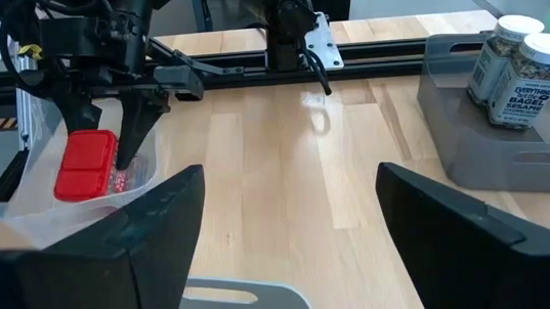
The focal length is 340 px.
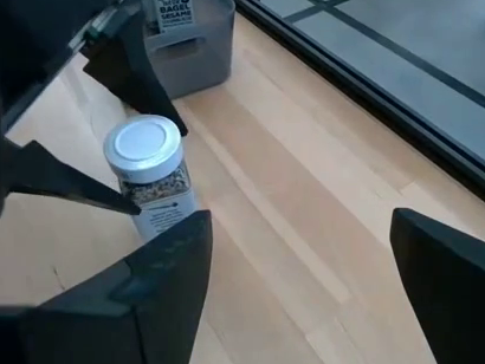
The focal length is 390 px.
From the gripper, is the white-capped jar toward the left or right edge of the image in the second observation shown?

left

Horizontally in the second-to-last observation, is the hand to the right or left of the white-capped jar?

left

